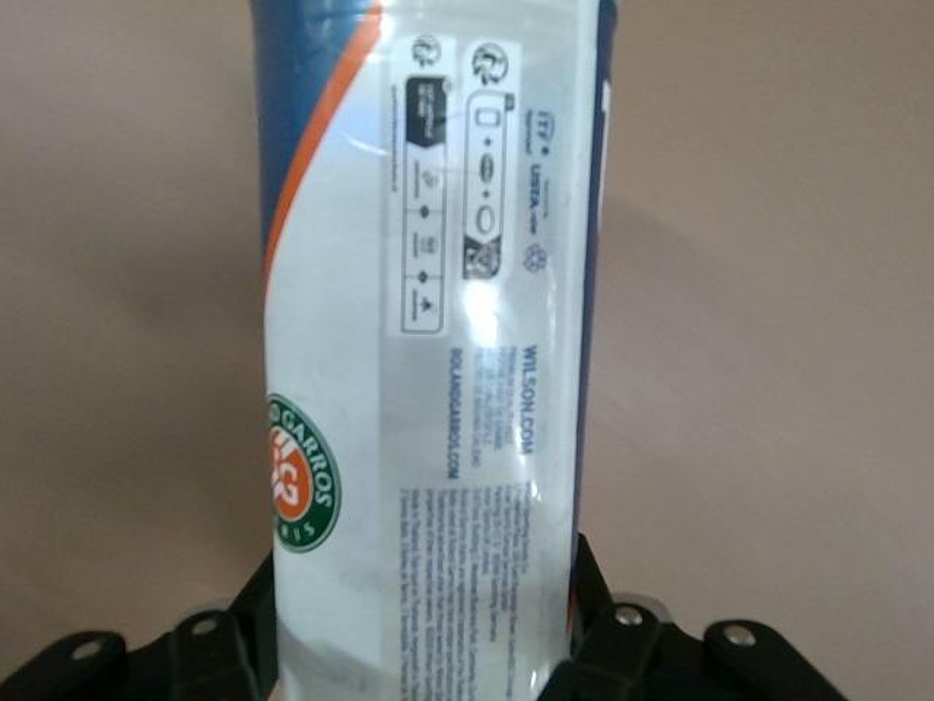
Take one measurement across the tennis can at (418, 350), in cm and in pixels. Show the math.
True span ≈ 5.9 cm
Opposite edges: (266, 350), (588, 350)
Apparent span = 588 - 266 = 322 px
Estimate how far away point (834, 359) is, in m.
0.227
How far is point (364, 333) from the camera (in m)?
0.094
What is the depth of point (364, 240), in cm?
9.1
